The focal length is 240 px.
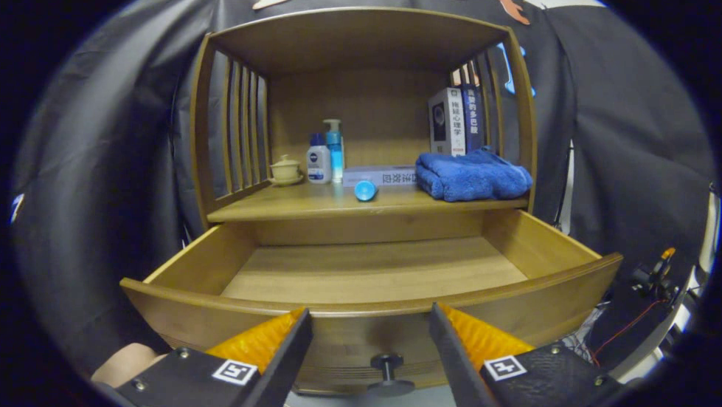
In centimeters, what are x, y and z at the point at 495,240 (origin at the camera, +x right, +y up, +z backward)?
(26.2, -7.9, -41.1)

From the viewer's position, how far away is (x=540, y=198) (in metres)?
0.866

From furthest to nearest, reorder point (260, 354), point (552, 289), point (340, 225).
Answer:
point (340, 225)
point (552, 289)
point (260, 354)

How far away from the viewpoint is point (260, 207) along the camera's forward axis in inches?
14.97

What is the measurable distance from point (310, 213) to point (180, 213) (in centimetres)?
59.5

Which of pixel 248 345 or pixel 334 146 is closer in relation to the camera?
pixel 248 345

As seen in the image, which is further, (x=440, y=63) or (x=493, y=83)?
(x=440, y=63)

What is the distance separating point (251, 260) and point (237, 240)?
57 millimetres

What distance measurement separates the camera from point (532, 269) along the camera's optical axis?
0.950ft

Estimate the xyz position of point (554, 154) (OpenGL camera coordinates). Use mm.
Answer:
(852, 271, -793)

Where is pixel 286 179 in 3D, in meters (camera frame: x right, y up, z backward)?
(-0.184, 0.071, -0.576)

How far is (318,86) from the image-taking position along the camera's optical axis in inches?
23.92

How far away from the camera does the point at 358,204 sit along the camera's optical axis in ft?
1.162

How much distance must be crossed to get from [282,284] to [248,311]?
0.720 ft

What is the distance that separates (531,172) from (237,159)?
54.5cm

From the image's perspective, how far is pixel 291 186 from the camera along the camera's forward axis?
0.572 meters

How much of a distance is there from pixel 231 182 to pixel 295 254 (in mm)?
204

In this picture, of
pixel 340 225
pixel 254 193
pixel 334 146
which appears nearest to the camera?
pixel 340 225

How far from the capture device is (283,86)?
0.602 metres

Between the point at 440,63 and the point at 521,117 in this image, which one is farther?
the point at 440,63

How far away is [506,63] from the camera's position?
26.18 inches

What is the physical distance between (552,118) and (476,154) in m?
0.735

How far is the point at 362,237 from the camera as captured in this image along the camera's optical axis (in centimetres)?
47.2
